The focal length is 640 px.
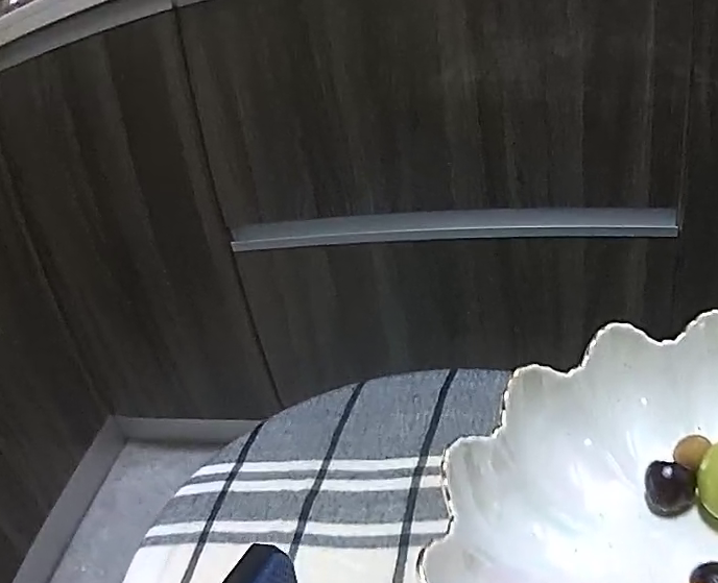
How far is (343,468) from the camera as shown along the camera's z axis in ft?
1.260

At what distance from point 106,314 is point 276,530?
0.772 meters

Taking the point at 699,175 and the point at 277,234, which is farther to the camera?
the point at 277,234

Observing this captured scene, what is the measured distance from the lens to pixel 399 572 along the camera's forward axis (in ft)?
1.020

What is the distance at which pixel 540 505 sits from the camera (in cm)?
29.7

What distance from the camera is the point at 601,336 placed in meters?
0.331

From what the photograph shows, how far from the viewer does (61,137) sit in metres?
0.859

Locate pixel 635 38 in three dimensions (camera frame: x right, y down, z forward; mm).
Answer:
(278, -284, 610)

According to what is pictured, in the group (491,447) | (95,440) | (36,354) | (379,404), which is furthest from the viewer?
(95,440)

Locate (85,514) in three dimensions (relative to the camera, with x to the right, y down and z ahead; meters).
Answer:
(-0.531, 0.381, 1.069)

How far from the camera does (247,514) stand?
0.368 m

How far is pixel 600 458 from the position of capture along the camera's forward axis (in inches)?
12.40

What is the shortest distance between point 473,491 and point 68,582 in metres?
0.959

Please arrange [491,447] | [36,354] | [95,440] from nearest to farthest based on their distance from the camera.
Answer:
1. [491,447]
2. [36,354]
3. [95,440]

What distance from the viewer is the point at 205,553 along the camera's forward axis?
348 mm

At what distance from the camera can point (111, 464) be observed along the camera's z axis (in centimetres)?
115.9

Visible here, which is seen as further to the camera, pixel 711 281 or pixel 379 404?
pixel 711 281

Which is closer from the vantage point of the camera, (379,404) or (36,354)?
(379,404)

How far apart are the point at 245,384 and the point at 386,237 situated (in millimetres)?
373

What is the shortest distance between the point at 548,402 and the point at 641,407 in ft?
0.188

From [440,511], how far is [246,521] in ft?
0.384

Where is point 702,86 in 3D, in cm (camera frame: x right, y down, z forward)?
(36.1, -24.0, 61.0)

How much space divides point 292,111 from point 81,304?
51.4 centimetres
